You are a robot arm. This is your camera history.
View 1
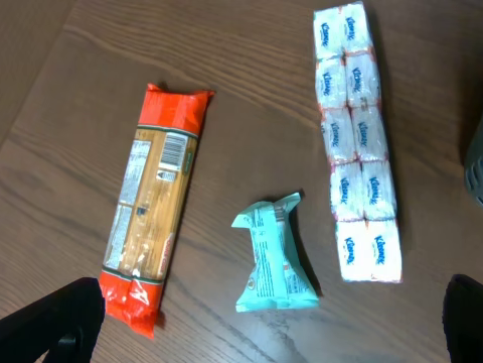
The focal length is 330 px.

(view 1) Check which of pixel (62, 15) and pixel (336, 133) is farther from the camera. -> pixel (62, 15)
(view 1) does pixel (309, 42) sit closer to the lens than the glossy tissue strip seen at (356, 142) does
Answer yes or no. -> no
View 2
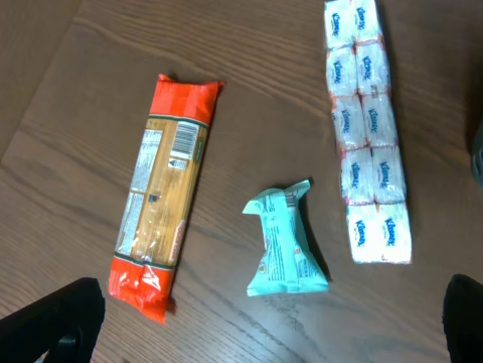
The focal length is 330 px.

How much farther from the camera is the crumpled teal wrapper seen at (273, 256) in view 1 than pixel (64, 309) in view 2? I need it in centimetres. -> 24.8 centimeters
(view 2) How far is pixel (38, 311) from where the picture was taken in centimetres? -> 7.3 centimeters
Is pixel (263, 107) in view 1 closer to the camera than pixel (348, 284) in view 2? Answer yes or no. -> no
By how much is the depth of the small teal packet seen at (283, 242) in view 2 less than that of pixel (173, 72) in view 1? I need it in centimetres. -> 11.7 centimeters
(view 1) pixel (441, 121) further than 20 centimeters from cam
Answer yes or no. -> yes
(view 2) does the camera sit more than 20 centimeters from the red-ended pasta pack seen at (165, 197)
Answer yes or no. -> yes
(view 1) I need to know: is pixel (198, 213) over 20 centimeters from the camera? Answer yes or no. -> yes
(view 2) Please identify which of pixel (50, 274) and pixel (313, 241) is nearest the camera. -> pixel (313, 241)
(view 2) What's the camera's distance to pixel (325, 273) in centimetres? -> 36.2 centimeters
